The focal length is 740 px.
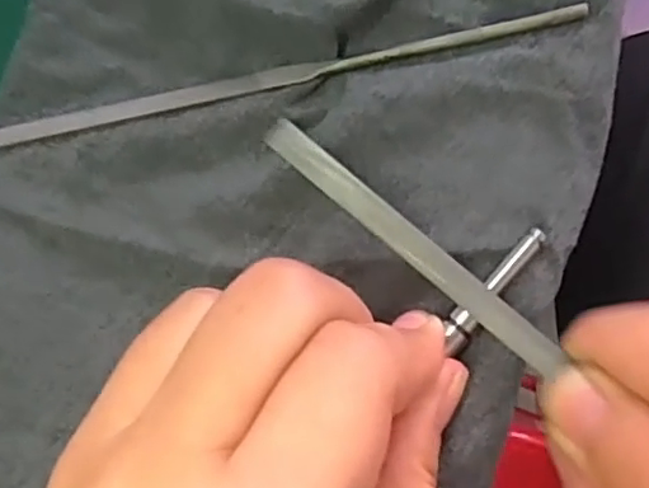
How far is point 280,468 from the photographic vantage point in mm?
107

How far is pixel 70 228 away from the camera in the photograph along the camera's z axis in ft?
0.58

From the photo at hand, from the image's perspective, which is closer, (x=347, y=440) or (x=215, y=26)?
(x=347, y=440)

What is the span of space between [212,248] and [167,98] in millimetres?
38

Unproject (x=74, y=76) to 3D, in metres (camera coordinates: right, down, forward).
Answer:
(-0.060, -0.039, 0.187)

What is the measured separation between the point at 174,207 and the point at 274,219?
2.3 cm

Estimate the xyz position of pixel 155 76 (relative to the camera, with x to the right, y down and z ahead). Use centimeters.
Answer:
(-4.0, -3.9, 18.4)

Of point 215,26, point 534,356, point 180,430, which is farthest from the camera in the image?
point 215,26

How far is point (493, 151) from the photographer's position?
0.545 ft

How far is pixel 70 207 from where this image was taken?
0.18 meters

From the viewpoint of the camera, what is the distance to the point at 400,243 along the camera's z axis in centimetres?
15.9

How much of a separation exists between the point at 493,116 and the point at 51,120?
0.10 metres

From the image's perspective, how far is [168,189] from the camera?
0.582 ft

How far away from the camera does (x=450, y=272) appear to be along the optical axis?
157mm

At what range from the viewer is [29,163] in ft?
0.61

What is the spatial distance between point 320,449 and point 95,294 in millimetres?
88

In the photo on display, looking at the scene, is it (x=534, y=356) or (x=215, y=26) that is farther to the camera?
(x=215, y=26)

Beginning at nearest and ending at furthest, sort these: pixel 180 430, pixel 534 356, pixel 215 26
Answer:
pixel 180 430 → pixel 534 356 → pixel 215 26

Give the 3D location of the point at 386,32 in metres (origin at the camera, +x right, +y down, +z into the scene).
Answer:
(0.014, -0.048, 0.176)

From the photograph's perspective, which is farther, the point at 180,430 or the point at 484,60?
the point at 484,60

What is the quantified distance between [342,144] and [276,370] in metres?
0.07

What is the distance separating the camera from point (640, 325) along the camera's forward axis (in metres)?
0.14
